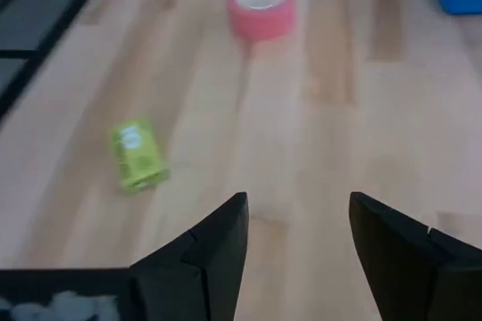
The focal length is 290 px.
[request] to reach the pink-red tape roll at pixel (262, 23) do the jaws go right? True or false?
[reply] False.
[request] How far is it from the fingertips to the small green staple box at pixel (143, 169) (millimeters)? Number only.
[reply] 121
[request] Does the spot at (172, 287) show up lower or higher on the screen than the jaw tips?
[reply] Lower.
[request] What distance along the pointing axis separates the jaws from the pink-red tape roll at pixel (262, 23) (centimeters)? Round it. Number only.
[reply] 18
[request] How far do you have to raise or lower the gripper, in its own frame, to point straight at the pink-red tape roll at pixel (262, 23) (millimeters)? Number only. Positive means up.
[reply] 78
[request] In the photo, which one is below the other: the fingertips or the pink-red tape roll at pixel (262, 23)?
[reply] The fingertips.
